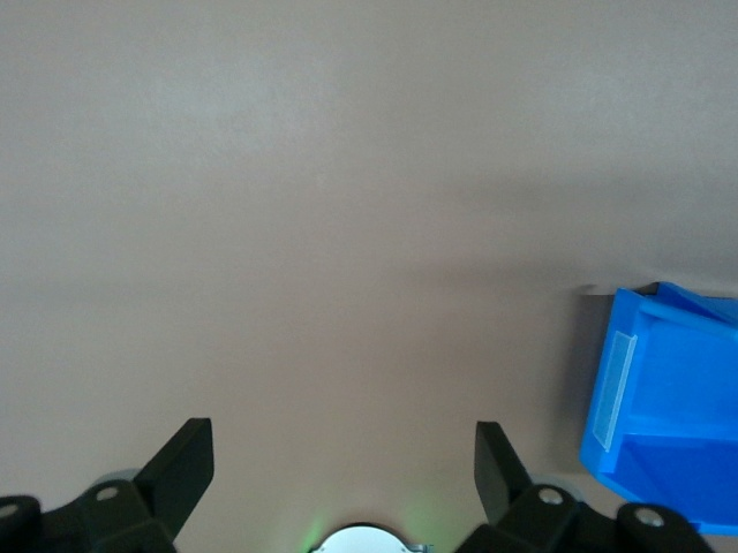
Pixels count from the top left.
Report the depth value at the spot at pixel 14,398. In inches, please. Maybe 25.1 inches.
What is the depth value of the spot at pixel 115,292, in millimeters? I'd say 584 millimeters.
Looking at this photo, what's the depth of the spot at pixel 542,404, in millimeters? Around 604 millimeters.
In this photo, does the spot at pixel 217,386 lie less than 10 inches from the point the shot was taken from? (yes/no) No
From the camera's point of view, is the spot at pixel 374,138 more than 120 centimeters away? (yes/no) No
